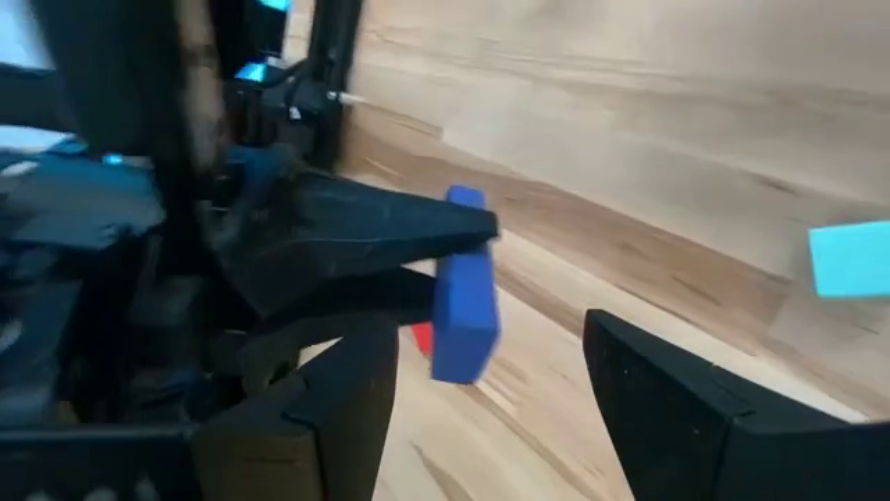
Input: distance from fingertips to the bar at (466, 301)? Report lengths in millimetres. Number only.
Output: 19
